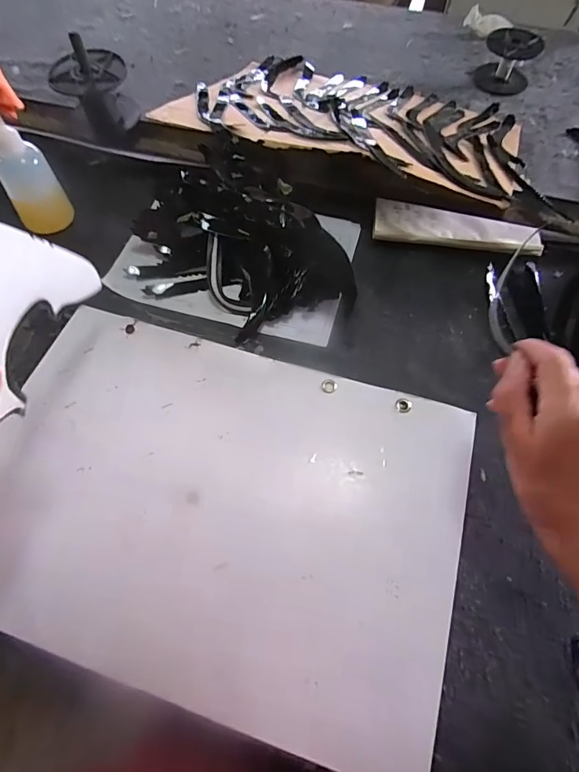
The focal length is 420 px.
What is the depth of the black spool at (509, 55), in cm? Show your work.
Edge pixels: (520, 28), (494, 95)
Real size: about 12.5 cm
Apparent size = sqrt((520 - 494)^2 + (95 - 28)^2) = 72 px
Depth = focal length * real size / apparent size = 420 * 12.5 / 72 = 72.9 cm
